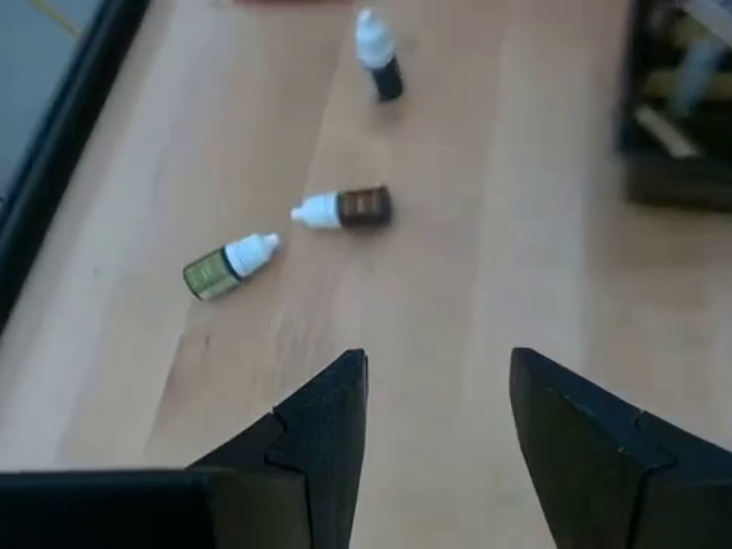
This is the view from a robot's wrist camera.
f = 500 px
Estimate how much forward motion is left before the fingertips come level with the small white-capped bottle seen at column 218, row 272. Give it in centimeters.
12.5 cm
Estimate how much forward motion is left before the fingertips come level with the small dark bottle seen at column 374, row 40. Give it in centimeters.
16.4 cm
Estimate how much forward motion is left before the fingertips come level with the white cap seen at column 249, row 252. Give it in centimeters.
13.0 cm
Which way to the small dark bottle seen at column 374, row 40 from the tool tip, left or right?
left
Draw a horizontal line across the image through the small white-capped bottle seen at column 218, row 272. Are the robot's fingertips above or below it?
below
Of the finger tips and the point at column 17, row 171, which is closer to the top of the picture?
the point at column 17, row 171
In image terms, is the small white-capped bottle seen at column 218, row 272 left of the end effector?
yes
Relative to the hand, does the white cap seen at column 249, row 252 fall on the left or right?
left
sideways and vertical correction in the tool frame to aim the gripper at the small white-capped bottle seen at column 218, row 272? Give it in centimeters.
left 9.2 cm, then down 2.2 cm
